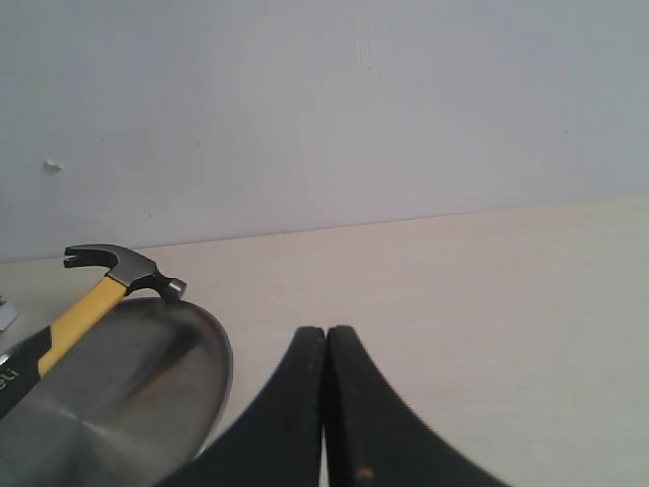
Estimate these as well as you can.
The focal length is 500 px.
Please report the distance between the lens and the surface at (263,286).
~519 mm
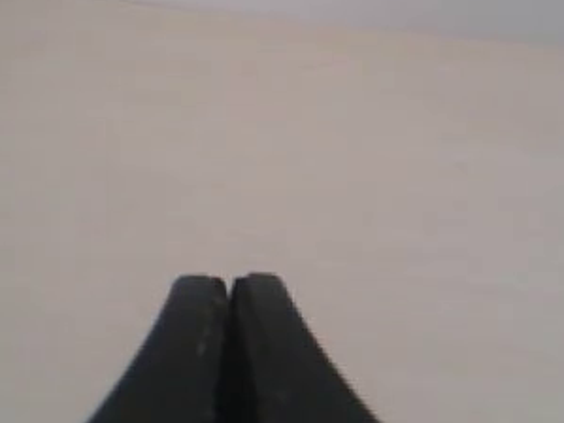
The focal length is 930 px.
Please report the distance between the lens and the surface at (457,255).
~469 mm
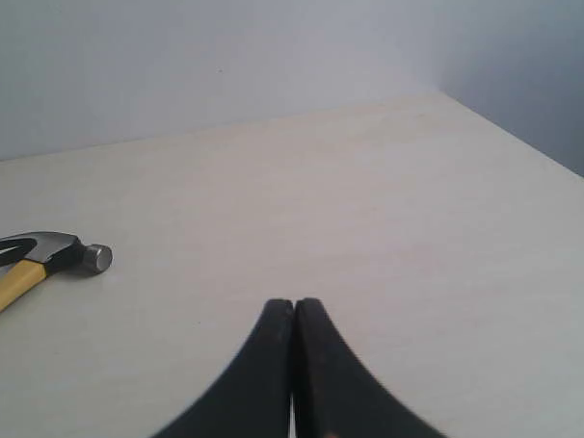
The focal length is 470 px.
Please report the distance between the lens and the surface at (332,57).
~651 mm
